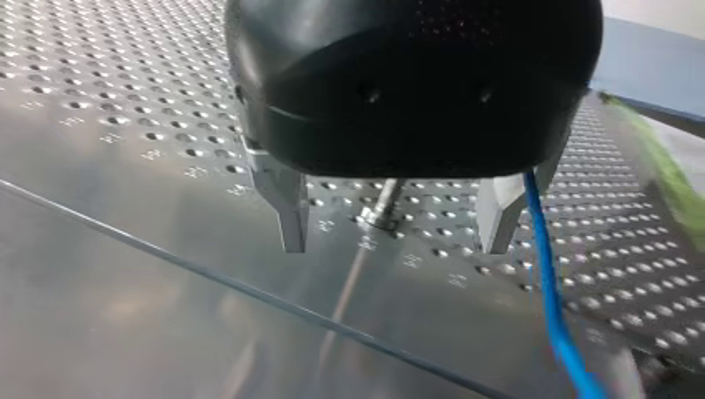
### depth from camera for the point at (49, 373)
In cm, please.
The estimated depth of the point at (49, 373) from the camera is 12.0 centimetres.

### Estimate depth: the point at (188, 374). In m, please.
The point at (188, 374) appears at a camera distance of 0.131 metres.

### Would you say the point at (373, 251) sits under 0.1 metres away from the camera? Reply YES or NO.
NO.

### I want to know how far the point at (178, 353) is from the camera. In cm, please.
The point at (178, 353) sits 13.6 centimetres from the camera.

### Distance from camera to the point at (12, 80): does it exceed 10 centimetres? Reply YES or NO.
YES.

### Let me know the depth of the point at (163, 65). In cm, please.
The z-distance from the camera to the point at (163, 65) is 31.1 centimetres.

